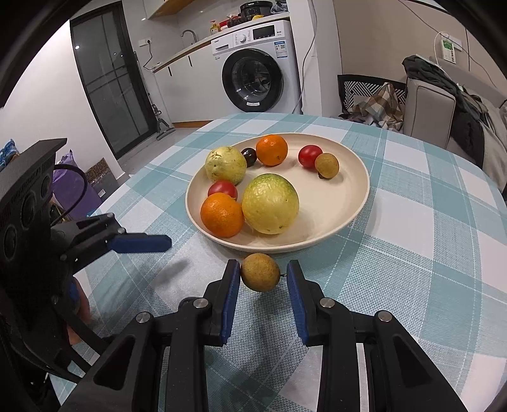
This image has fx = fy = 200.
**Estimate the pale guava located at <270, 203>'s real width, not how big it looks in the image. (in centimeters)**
about 5cm

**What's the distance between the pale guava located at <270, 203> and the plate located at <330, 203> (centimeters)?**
about 8cm

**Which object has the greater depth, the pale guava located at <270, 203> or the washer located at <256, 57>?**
the washer

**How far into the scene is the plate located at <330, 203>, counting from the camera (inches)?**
about 7in

